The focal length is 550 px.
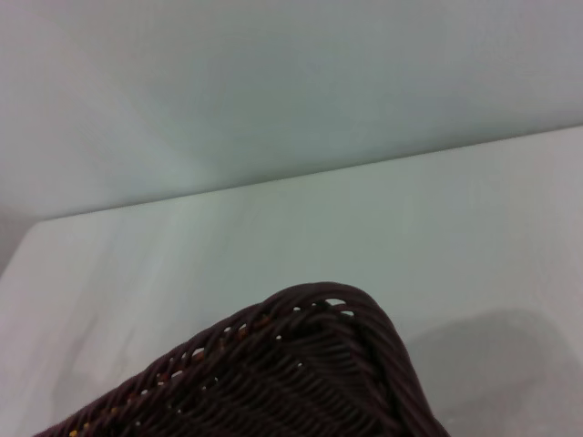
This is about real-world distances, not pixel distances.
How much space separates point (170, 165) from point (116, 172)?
0.076 metres

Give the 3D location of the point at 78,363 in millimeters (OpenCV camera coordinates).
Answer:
(-213, 140, 541)

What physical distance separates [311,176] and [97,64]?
0.203 meters

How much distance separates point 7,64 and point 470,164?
394 mm

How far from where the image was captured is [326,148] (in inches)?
19.23

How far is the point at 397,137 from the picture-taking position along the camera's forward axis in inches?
17.94

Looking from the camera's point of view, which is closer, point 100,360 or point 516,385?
point 516,385

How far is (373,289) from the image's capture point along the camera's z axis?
1.308ft

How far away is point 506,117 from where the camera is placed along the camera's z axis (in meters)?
0.412

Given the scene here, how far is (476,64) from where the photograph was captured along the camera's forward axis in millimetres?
373

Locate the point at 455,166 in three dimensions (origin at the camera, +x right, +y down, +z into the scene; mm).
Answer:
(121, -41, 423)

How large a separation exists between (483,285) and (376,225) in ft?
0.334

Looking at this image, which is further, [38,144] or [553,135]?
[38,144]

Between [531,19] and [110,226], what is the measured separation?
1.632 ft

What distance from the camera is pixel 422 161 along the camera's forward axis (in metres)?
0.443

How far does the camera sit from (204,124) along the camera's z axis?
0.492 meters

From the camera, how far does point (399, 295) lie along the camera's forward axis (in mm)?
383

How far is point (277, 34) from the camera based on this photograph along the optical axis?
383mm

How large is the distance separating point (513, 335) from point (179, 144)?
0.343 m

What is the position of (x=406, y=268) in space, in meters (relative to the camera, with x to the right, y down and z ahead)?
(0.078, 0.034, 0.393)

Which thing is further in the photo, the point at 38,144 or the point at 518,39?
the point at 38,144
